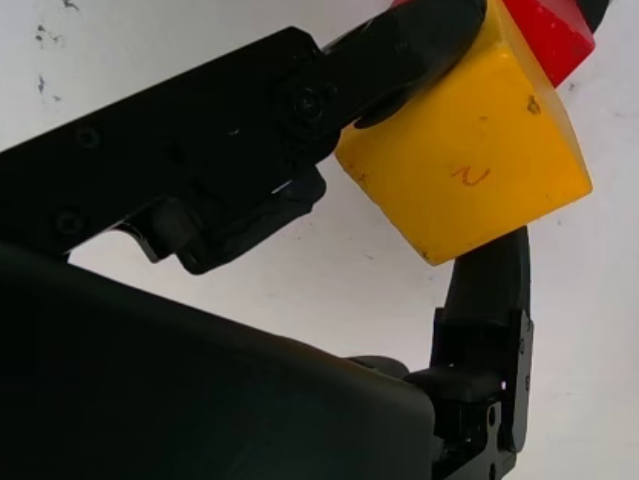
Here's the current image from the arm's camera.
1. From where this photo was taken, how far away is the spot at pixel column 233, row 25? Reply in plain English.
The spot at pixel column 233, row 25 sits about 228 mm away.
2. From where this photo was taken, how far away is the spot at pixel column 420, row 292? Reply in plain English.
The spot at pixel column 420, row 292 sits about 322 mm away.
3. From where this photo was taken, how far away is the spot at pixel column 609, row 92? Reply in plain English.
The spot at pixel column 609, row 92 sits about 230 mm away.
